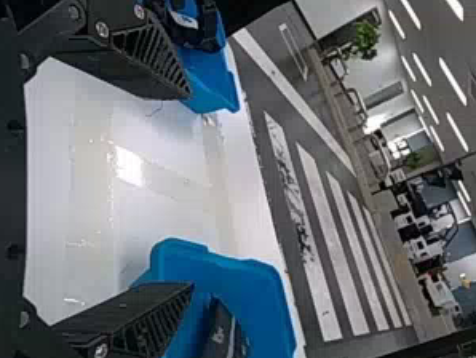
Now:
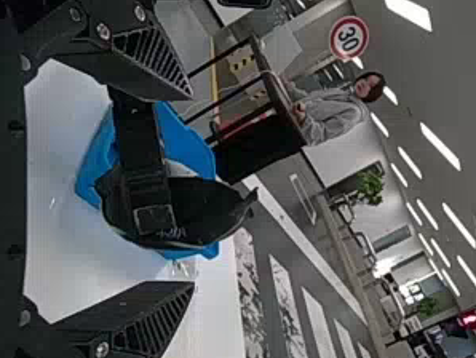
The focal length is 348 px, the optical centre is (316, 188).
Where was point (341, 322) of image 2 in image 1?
[332, 173]
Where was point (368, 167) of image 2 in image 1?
[363, 14]
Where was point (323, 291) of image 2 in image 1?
[315, 145]
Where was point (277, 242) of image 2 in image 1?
[270, 98]
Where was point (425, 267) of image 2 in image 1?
[414, 124]
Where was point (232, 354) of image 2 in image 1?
[255, 187]
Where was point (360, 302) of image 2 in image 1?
[349, 156]
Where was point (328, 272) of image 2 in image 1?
[320, 128]
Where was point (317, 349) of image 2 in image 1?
[311, 195]
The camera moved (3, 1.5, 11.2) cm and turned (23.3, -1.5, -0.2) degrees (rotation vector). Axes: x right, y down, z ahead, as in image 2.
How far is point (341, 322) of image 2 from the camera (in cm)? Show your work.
Same point in image 1: (332, 173)
Lens distortion: small
Without the rotation = (332, 173) rotated by (-23.3, 1.5, 0.2) degrees = (342, 321)
Parallax in x = 342 − 341 = 1 px, too small to triangulate
Depth ≈ 481.6 cm
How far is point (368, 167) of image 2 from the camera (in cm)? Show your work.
Same point in image 1: (363, 14)
Lens distortion: small
Without the rotation = (363, 14) rotated by (-23.3, 1.5, 0.2) degrees = (367, 168)
Parallax in x = 367 − 368 = -1 px, too small to triangulate
Depth ≈ 750.8 cm
